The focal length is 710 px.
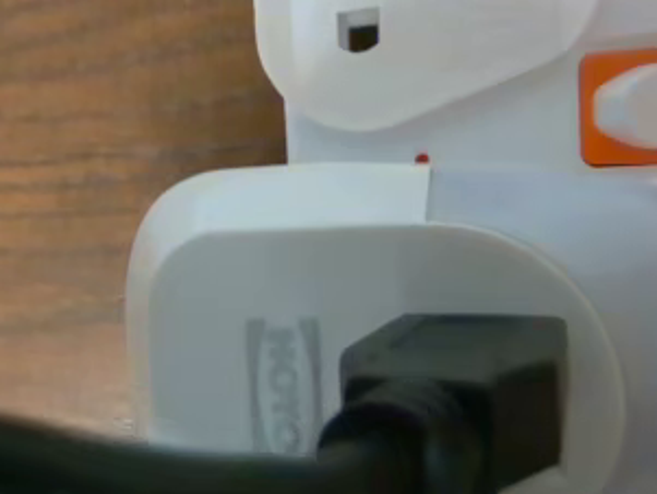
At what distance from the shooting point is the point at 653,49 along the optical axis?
0.329 feet

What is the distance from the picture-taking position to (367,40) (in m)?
0.104

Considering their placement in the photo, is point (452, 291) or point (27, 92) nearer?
point (452, 291)

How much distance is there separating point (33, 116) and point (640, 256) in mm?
126

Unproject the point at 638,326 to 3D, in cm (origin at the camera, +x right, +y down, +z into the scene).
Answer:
(3.0, 0.8, 7.3)

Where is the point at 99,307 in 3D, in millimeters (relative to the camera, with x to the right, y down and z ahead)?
(-51, 13, 151)

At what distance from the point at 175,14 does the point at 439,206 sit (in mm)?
88

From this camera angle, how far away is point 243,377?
0.081m

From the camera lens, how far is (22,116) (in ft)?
0.497

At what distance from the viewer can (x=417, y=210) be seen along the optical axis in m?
0.077

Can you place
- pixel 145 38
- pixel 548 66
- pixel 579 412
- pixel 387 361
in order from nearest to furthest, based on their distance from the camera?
pixel 387 361 → pixel 579 412 → pixel 548 66 → pixel 145 38

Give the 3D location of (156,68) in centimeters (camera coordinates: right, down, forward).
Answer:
(-3.6, -3.7, 14.3)

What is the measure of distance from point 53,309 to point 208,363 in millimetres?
86

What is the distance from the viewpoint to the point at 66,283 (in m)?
0.153

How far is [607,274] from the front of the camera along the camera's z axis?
74 mm

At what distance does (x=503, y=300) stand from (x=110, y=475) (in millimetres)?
52

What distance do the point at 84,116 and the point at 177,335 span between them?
8.3cm

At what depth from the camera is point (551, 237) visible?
0.246ft

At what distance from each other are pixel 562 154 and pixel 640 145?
1.0 centimetres

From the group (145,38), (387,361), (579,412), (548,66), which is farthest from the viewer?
(145,38)

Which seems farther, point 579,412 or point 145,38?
point 145,38

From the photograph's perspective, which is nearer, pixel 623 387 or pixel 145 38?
pixel 623 387

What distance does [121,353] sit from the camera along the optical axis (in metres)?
0.151
